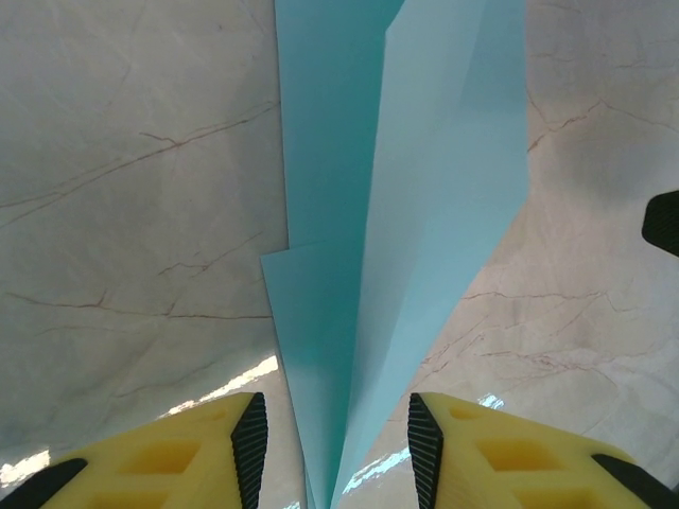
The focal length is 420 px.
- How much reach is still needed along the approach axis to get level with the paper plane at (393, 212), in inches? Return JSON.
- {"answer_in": 2.0}
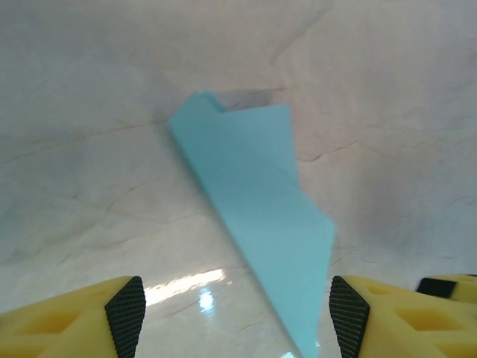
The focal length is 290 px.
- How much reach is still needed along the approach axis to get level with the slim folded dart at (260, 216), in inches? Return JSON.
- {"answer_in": 3.3}
